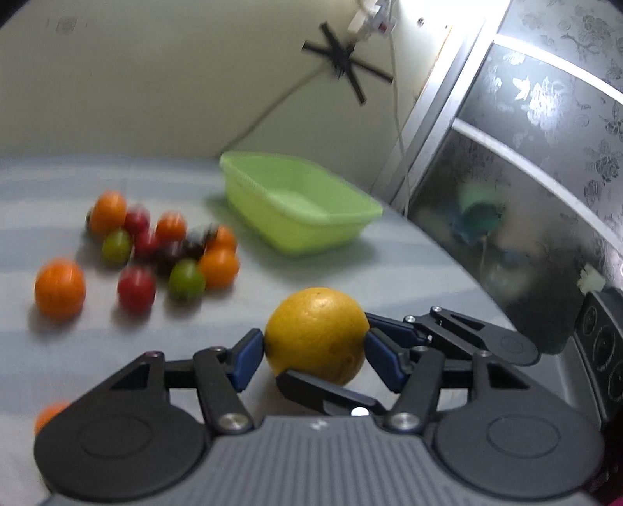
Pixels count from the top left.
How far away from the viewer does the big yellow orange seen at <315, 331> sit? Roughly is fine. Approx. 0.13 metres.
Would you say the surface at <169, 167> is behind the surface at <492, 149>, depth-wise, from the camera's view? No.
Find the depth of the patterned shiny door seen at <545, 156>. Roughly is fine. Approx. 0.43 metres.
Tell me the distance between the camera and the light green basket seen at <273, 183>. Roughly is fine. Approx. 0.41 metres.
Let me know whether the surface at <256, 37> is farther from the camera than 0.27 metres. Yes.
